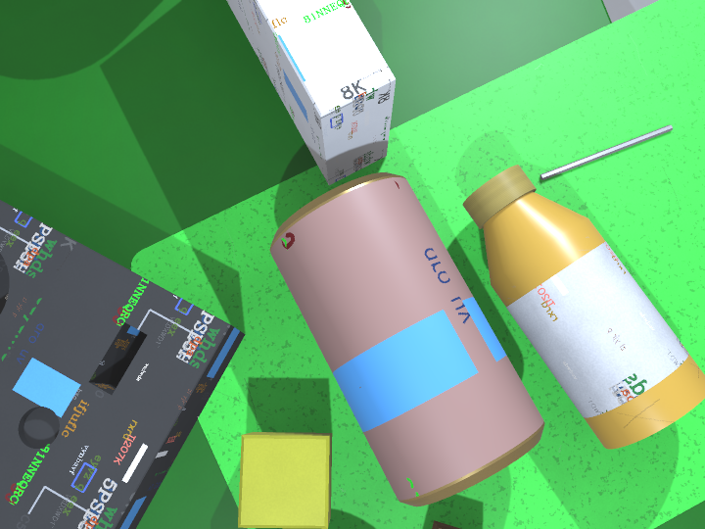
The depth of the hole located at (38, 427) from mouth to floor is 5 mm.
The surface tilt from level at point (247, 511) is 0°.
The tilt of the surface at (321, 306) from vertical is 41°.
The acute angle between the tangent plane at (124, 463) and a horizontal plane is 0°.
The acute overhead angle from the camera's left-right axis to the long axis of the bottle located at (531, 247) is 57°.
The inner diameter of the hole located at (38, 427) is 16 mm.
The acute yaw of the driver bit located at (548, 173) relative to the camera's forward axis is 70°.
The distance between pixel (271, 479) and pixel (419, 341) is 83 mm.
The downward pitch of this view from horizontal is 79°.
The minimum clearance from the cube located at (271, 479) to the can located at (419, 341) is 13 mm.
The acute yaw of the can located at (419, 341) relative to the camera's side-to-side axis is 62°.
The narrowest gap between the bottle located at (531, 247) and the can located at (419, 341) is 13 mm.
